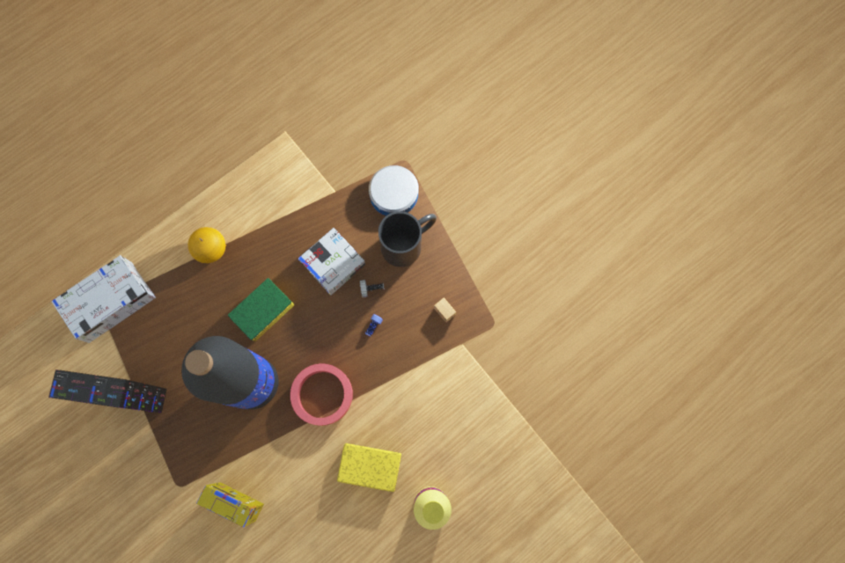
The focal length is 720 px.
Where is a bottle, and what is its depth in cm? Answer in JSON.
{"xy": [229, 374], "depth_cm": 94.5}
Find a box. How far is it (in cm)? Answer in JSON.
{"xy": [230, 504], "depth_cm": 107.5}
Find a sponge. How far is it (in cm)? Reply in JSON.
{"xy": [369, 467], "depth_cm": 114.9}
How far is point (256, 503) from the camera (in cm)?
112.9
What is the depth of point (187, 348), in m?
1.211
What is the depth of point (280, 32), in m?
2.025
